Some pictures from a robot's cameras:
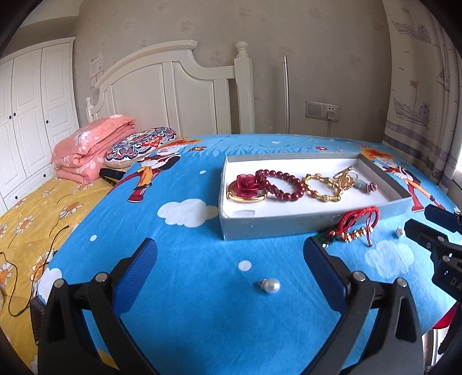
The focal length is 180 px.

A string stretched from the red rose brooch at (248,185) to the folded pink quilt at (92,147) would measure 0.989 m.
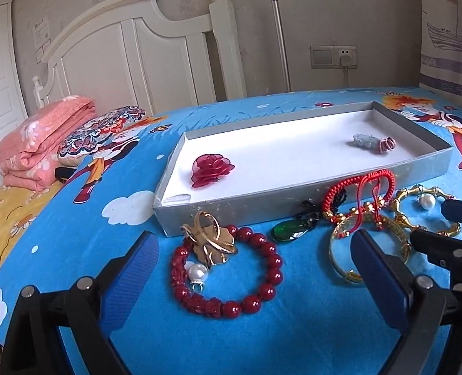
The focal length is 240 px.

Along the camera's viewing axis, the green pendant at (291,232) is 0.171 m out.
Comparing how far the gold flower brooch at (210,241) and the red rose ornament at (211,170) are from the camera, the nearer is the gold flower brooch.
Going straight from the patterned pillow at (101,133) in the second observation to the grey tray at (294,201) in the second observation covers 0.690 m.
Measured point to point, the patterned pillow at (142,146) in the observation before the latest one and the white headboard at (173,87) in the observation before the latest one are 0.473 m apart.
